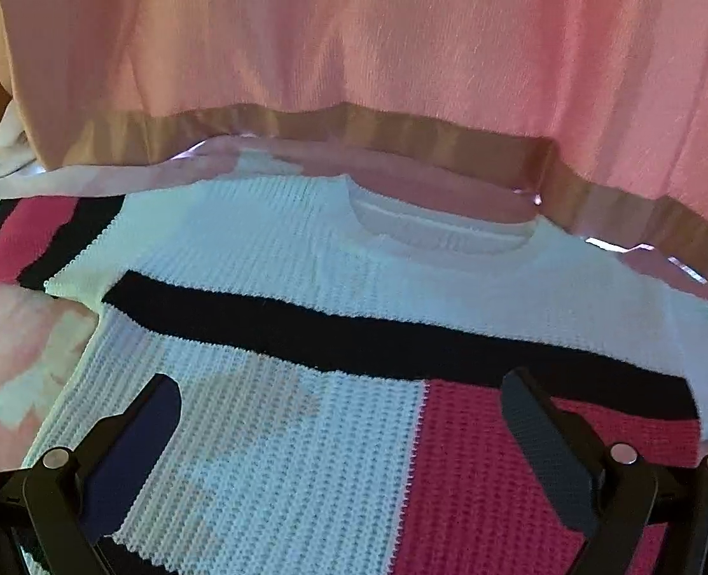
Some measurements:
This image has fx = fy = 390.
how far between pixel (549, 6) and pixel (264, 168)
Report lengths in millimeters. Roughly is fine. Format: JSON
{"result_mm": 348}
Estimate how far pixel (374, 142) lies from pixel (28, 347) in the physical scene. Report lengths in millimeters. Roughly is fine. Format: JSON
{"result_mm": 394}
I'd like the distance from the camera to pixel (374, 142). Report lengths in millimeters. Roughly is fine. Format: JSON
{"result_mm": 412}
